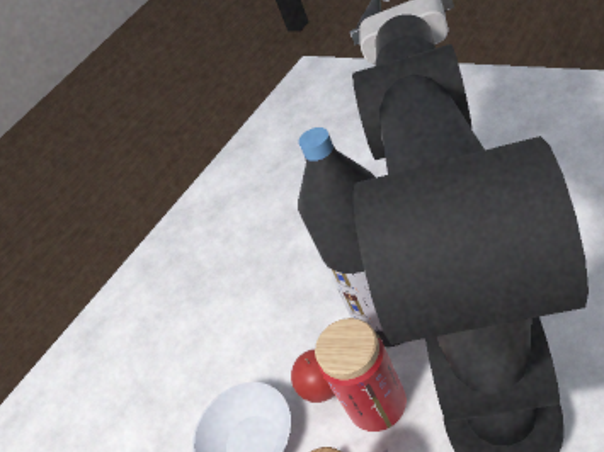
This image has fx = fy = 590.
Need depth of the jar at (x=361, y=374) from the camera.
0.589m
Estimate, in the real 3D scene, the distance from the bowl at (x=242, y=434) to the jar at (x=361, y=374).
0.219m
Distance between the surface at (x=346, y=379) and the surface at (x=499, y=381) please
0.178m
Of the surface at (x=74, y=247) and the bowl at (x=242, y=434), which has the smaller depth?
The bowl at (x=242, y=434)
Which object has the greater depth, the surface at (x=417, y=305) or the surface at (x=344, y=126)?
The surface at (x=344, y=126)
need distance the surface at (x=417, y=305) to the surface at (x=332, y=104)
0.901m
